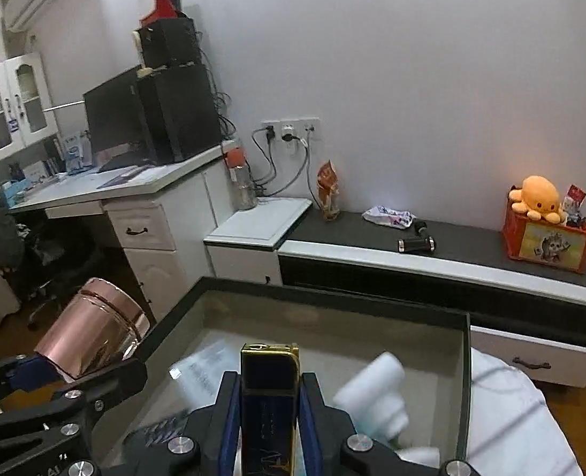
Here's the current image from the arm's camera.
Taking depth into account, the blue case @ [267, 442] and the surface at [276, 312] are 24 cm apart.
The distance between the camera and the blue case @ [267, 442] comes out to 9 cm.
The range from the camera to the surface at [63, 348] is 12 cm.
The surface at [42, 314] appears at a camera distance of 169 cm.
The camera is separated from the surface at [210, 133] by 129 cm.
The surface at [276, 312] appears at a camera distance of 33 cm.
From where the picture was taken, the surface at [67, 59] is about 153 cm away.
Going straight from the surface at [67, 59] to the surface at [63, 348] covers 229 cm.
